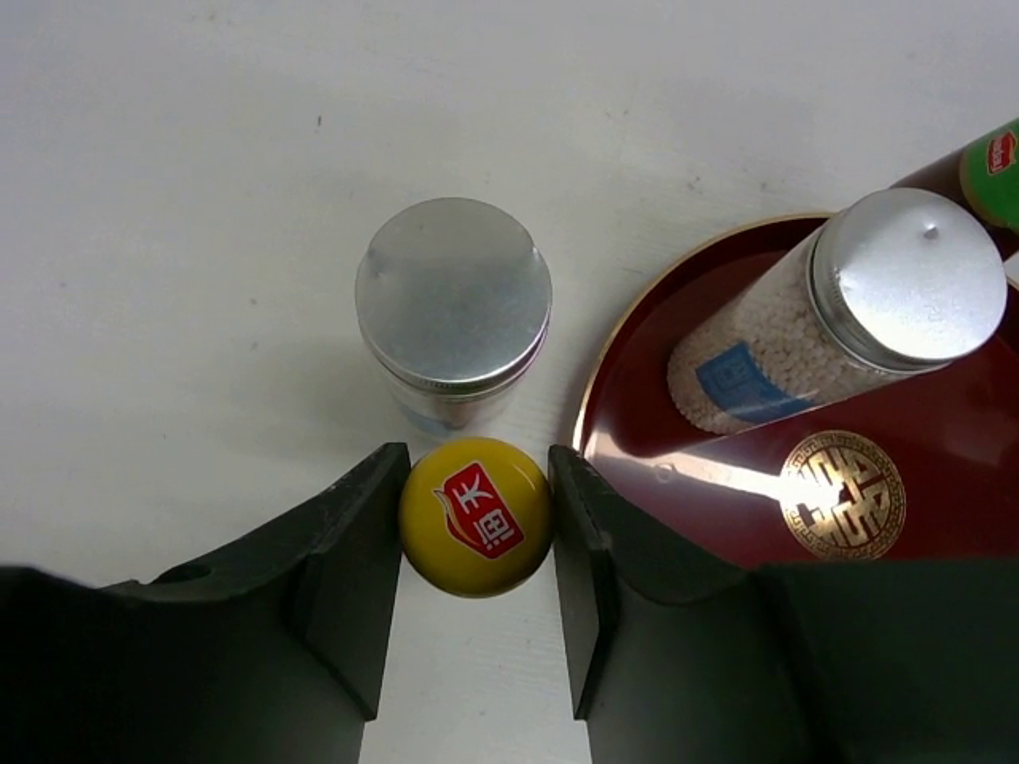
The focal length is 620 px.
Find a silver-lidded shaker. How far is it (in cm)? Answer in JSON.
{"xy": [454, 301], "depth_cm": 17.8}
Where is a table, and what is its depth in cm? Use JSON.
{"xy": [177, 191], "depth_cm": 33.5}
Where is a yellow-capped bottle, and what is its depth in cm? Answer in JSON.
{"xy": [475, 519], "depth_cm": 12.4}
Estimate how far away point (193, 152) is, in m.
0.340
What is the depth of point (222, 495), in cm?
30.5
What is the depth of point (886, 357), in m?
0.186
